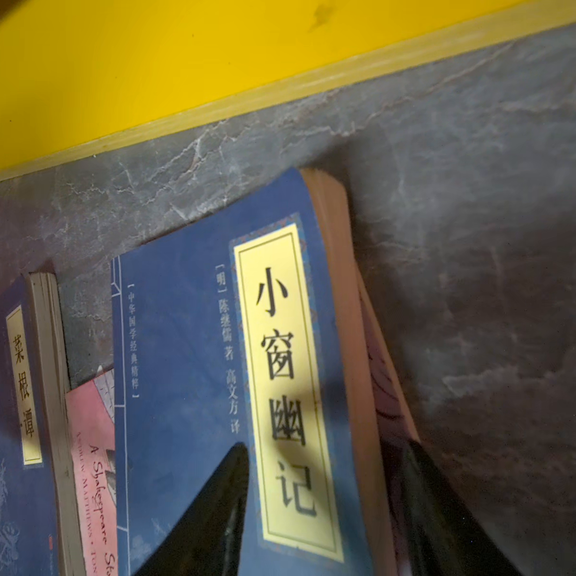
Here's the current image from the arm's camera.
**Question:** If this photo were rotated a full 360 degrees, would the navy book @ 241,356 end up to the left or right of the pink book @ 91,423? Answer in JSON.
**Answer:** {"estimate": "right"}

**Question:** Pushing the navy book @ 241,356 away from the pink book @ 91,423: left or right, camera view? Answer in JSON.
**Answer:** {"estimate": "right"}

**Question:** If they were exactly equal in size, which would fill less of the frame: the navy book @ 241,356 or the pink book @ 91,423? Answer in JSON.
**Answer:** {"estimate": "the pink book"}

